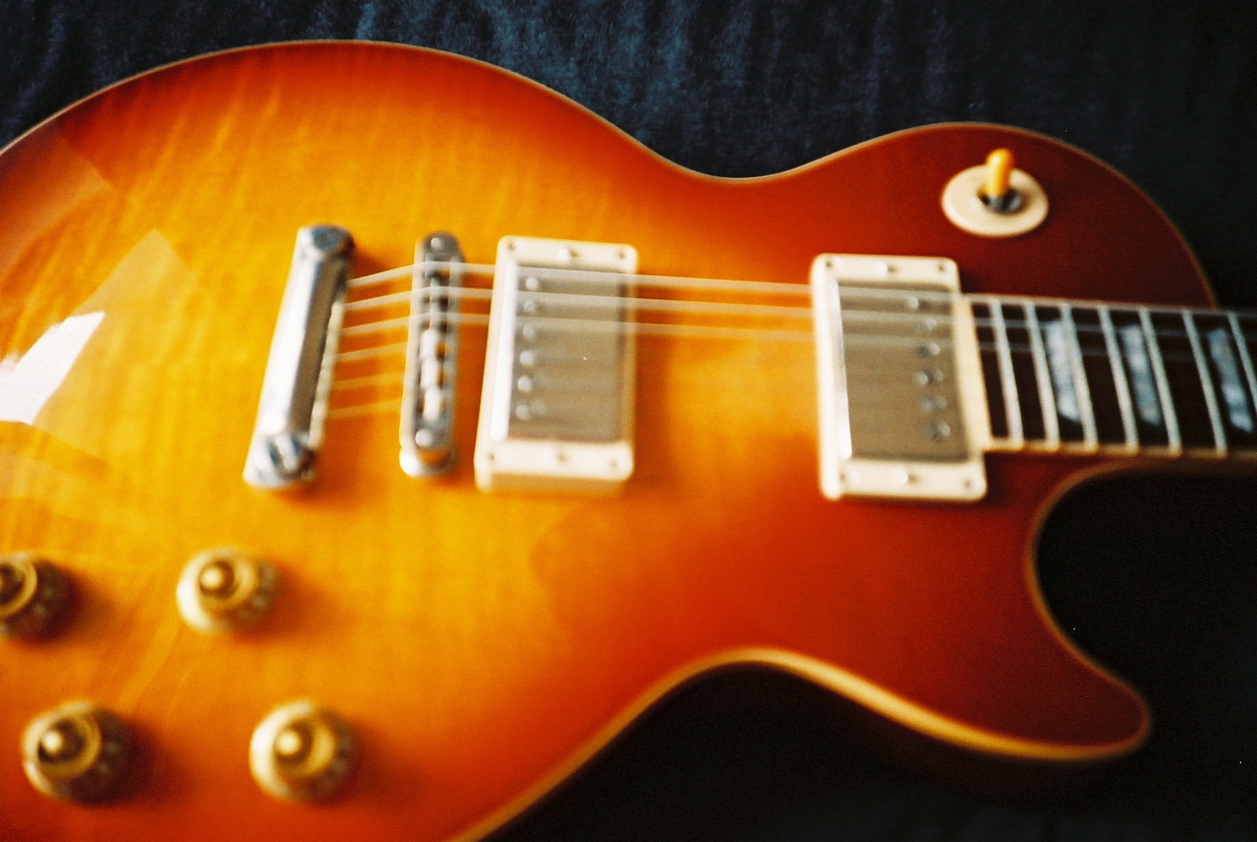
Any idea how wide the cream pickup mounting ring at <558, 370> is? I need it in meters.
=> 0.052 m.
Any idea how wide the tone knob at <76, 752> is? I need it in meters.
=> 0.029 m.
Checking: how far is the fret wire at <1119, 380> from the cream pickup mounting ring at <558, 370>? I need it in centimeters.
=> 20.2 cm.
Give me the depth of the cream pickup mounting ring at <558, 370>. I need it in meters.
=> 0.345 m.
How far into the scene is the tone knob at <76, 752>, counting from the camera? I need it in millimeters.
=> 292 mm.
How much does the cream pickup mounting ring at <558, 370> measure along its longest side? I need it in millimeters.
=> 87 mm.
